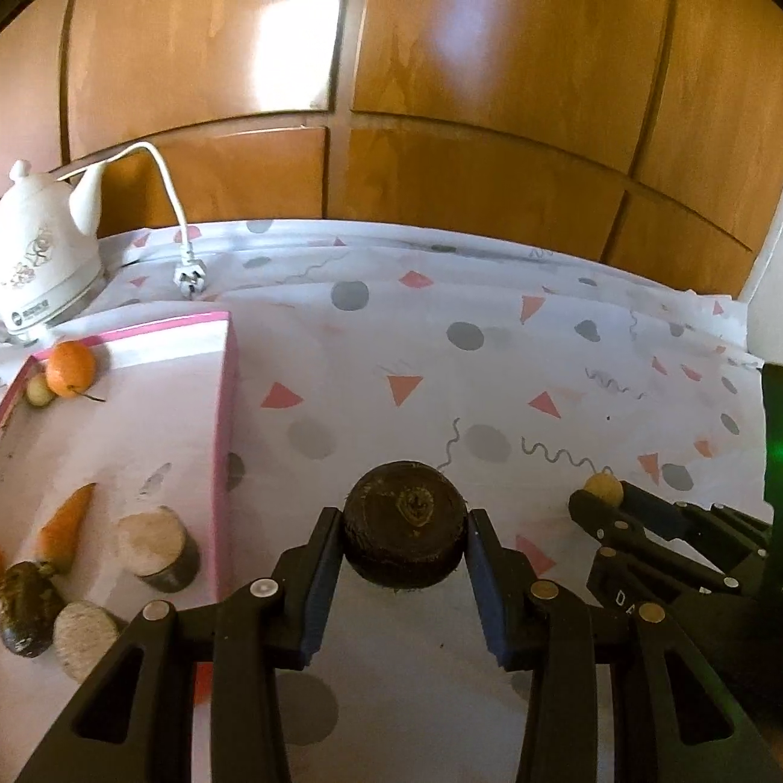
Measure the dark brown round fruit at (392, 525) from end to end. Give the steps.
Physical size: about 3.7 cm
Edge pixels: (344, 525), (467, 525)
Apparent size = 467 - 344 = 123 px
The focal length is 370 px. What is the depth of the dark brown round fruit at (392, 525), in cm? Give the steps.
Depth = focal length * physical size / apparent size = 370 * 3.7 / 123 = 11.1 cm
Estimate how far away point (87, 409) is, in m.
0.181
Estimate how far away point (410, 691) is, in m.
0.116
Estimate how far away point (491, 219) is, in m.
0.398
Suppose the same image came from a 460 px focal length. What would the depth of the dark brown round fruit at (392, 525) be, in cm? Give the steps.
Depth = focal length * physical size / apparent size = 460 * 3.7 / 123 = 13.8 cm
